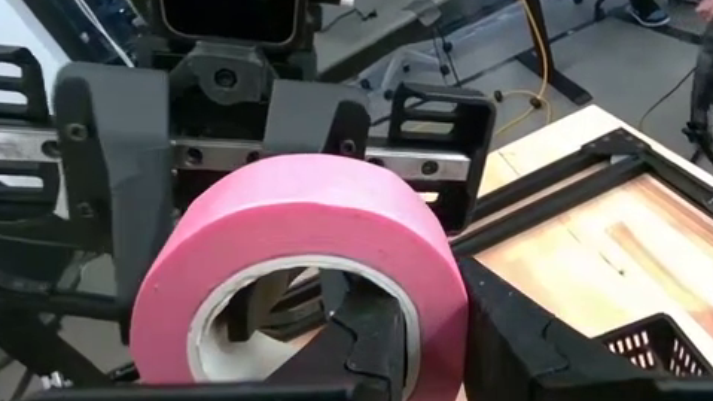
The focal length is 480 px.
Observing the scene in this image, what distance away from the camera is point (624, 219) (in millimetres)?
516

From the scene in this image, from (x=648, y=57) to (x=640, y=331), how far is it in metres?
2.221

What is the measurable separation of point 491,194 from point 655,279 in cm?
21.3

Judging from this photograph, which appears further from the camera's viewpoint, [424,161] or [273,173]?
[424,161]

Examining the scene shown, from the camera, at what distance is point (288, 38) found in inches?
6.25

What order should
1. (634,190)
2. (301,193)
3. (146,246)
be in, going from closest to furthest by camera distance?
1. (301,193)
2. (146,246)
3. (634,190)

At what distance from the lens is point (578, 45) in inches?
96.42

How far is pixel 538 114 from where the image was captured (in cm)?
213.8

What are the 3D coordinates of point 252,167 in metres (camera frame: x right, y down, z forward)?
(-0.021, -0.007, 0.102)

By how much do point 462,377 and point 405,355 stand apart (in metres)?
0.013

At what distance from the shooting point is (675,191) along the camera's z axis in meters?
0.515

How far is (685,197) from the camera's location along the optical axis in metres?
0.502

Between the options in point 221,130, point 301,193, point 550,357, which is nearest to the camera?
point 550,357

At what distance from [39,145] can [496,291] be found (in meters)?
0.127

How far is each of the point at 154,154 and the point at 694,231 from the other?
0.524 meters

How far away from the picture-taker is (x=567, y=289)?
479 millimetres

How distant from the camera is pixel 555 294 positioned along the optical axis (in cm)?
48.1

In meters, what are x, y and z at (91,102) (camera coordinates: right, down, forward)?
(-0.070, -0.026, 0.132)

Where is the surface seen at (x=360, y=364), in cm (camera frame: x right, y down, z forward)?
(0.1, 2.1, 6.2)

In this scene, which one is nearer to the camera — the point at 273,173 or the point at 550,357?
the point at 550,357

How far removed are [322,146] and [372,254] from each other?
6.7 centimetres

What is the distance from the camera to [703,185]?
19.27 inches

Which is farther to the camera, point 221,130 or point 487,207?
point 487,207
